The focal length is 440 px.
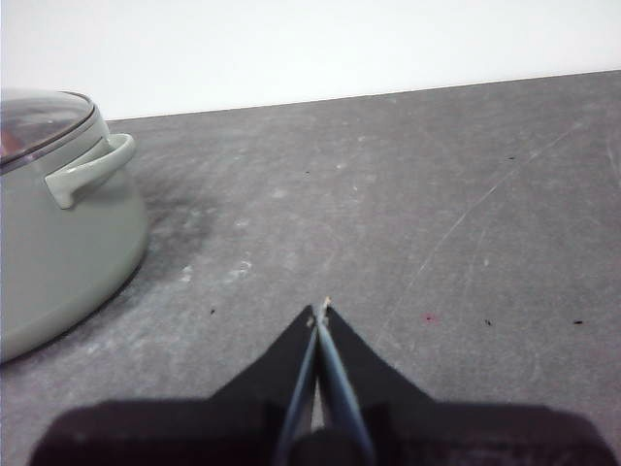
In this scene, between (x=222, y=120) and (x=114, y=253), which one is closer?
(x=114, y=253)

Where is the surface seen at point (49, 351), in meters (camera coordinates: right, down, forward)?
(-0.196, 0.088, 0.320)

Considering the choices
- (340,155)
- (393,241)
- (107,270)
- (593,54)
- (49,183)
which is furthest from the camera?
(593,54)

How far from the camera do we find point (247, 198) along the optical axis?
483 millimetres

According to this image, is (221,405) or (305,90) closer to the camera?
(221,405)

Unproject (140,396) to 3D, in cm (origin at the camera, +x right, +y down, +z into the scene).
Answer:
(-11.1, 10.3, 27.4)

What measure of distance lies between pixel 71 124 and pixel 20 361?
6.87 inches

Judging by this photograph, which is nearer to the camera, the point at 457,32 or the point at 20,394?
the point at 20,394

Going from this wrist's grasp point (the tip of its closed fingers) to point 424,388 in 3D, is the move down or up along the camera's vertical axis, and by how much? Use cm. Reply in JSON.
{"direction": "down", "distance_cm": 6.3}

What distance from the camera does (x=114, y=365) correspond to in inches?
11.81

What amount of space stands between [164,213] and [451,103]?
1.406 ft

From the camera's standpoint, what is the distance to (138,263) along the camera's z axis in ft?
1.237

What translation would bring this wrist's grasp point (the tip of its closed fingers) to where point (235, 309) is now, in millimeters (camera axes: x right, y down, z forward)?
(-63, 33, 197)

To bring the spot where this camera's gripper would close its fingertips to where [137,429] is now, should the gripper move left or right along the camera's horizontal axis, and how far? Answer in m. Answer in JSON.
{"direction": "left", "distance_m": 0.021}

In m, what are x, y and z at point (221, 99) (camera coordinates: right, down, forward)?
(-0.176, -0.240, 0.797)

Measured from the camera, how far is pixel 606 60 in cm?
65.2

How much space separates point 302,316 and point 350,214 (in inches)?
12.12

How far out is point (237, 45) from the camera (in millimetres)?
737

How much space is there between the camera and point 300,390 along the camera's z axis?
91 mm

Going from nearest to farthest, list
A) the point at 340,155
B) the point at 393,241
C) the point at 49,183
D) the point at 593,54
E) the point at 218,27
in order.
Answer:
the point at 49,183 < the point at 393,241 < the point at 340,155 < the point at 593,54 < the point at 218,27

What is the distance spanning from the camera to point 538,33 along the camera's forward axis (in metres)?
0.651

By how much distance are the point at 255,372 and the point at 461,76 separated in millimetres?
719

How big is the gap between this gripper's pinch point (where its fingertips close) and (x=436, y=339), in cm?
16.6

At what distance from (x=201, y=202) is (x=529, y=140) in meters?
0.376

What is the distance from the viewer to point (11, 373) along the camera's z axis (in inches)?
12.09

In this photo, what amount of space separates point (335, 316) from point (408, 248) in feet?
0.819

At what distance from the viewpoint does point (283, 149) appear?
1.944 ft
